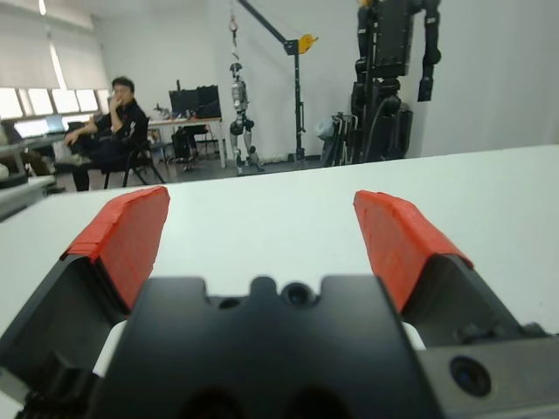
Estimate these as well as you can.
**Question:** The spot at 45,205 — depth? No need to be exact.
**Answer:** 64 cm

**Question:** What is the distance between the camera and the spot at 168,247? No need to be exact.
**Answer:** 40 cm

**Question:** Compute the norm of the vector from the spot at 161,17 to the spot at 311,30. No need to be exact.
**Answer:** 237 cm

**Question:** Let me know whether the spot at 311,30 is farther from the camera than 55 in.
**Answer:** Yep

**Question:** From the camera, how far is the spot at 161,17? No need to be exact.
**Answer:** 387 cm

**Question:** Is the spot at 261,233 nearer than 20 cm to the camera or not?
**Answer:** Nope

